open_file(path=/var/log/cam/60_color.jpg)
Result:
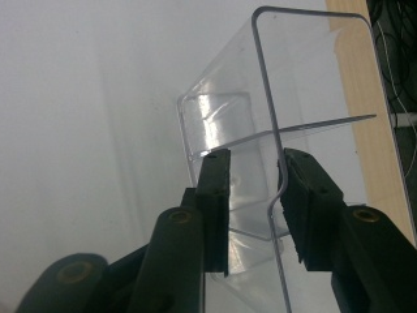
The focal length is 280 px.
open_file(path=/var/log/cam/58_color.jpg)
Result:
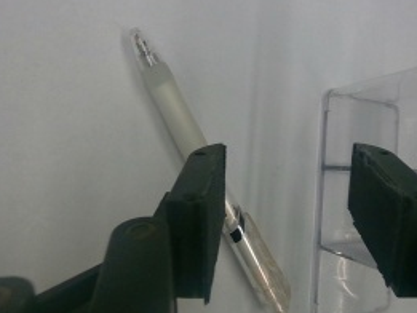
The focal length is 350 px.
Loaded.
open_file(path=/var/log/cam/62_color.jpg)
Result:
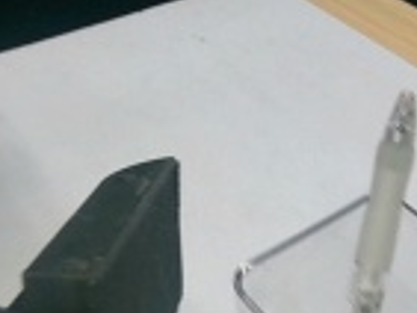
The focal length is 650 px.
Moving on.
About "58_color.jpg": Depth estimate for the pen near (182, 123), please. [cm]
The depth is 14.6 cm.
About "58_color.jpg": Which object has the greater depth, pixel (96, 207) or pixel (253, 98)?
It would be pixel (253, 98).
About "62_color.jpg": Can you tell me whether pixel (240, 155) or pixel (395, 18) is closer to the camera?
Pixel (240, 155).
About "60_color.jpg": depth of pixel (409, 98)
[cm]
Around 142.1 cm.
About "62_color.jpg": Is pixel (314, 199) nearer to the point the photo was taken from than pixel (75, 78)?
Yes.
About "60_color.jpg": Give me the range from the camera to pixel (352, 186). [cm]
Its depth is about 25.0 cm.
